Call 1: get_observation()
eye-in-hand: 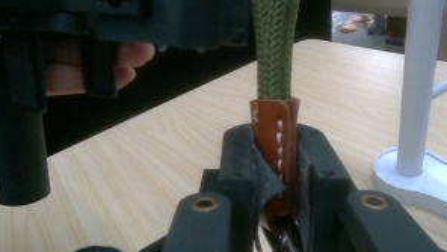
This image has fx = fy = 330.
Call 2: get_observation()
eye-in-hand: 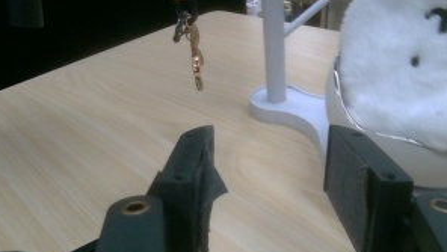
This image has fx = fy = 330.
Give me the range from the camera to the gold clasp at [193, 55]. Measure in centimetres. 27.7 cm.
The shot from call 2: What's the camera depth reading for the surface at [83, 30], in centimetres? 114.1 cm.
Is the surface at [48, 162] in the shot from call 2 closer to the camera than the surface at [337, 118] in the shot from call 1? Yes.
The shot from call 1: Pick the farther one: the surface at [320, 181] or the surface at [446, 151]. The surface at [446, 151].
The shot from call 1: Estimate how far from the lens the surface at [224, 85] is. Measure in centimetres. 51.0 cm.
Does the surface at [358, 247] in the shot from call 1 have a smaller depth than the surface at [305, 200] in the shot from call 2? Yes.
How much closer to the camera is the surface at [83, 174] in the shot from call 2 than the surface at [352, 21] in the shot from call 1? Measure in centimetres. 221.5 cm.
